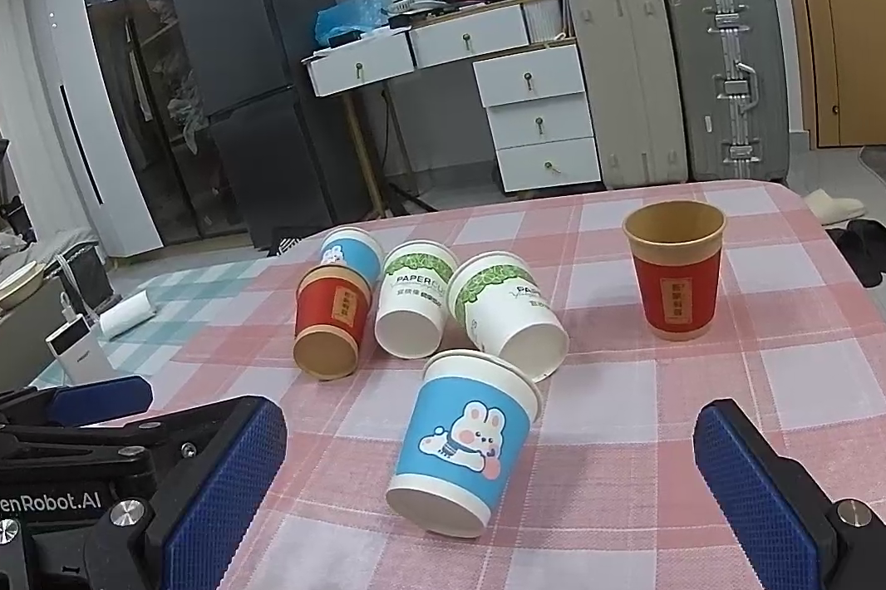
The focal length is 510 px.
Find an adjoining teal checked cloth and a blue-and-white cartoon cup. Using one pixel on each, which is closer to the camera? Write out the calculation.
Adjoining teal checked cloth: at (186, 296), depth ≈ 92.1 cm
Blue-and-white cartoon cup: at (477, 405), depth ≈ 25.7 cm
Comparison: 25.7 < 92.1
Answer: blue-and-white cartoon cup
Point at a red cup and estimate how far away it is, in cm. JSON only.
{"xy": [662, 228], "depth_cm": 36.5}
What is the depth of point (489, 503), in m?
0.233
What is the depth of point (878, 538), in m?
0.054
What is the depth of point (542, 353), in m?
0.343
